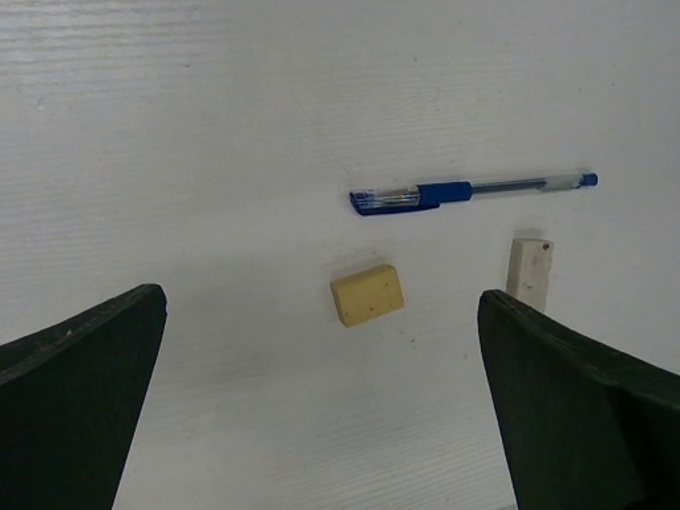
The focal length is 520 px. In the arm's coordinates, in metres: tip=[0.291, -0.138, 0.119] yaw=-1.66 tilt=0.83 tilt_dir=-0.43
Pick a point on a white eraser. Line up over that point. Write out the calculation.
White eraser: pixel (527, 268)
Spot straight below the gripper: (252, 249)
Gap right in the picture ~ 0.147 m
Gap up in the picture ~ -0.015 m
Picture right, in the arm's axes = (cos(yaw), sin(yaw)) = (cos(-1.66), sin(-1.66)) = (-0.089, -0.996)
Picture up, in the arm's axes = (-sin(yaw), cos(yaw)) = (0.996, -0.089)
Move = gap right * picture right + gap up * picture up = 0.147 * (-0.089, -0.996) + (-0.015) * (0.996, -0.089) = (-0.028, -0.145) m
New position = tip + move = (0.291, -0.138) + (-0.028, -0.145) = (0.263, -0.283) m
Length of the move = sqrt((-0.028)**2 + (-0.145)**2) = 0.148 m
Already lined up (within 0.02 m)? 0.148 >= 0.02, so no
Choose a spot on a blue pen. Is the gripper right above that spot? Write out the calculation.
Blue pen: pixel (449, 193)
Spot straight below the gripper: (252, 249)
Gap right in the picture ~ 0.098 m
Gap up in the picture ~ 0.026 m
Picture right, in the arm's axes = (cos(yaw), sin(yaw)) = (cos(-1.66), sin(-1.66)) = (-0.089, -0.996)
Picture up, in the arm's axes = (-sin(yaw), cos(yaw)) = (0.996, -0.089)
Move = gap right * picture right + gap up * picture up = 0.098 * (-0.089, -0.996) + 0.026 * (0.996, -0.089) = (0.017, -0.100) m
New position = tip + move = (0.291, -0.138) + (0.017, -0.100) = (0.308, -0.238) m
Length of the move = sqrt(0.017**2 + (-0.100)**2) = 0.101 m
Lined up (within 0.02 m)? 0.101 >= 0.02, so no
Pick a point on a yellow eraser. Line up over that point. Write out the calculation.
Yellow eraser: pixel (367, 295)
Spot straight below the gripper: (252, 249)
Gap right in the picture ~ 0.053 m
Gap up in the picture ~ -0.023 m
Picture right, in the arm's axes = (cos(yaw), sin(yaw)) = (cos(-1.66), sin(-1.66)) = (-0.089, -0.996)
Picture up, in the arm's axes = (-sin(yaw), cos(yaw)) = (0.996, -0.089)
Move = gap right * picture right + gap up * picture up = 0.053 * (-0.089, -0.996) + (-0.023) * (0.996, -0.089) = (-0.028, -0.051) m
New position = tip + move = (0.291, -0.138) + (-0.028, -0.051) = (0.263, -0.189) m
Length of the move = sqrt((-0.028)**2 + (-0.051)**2) = 0.058 m
Already lined up (within 0.02 m)? 0.058 >= 0.02, so no
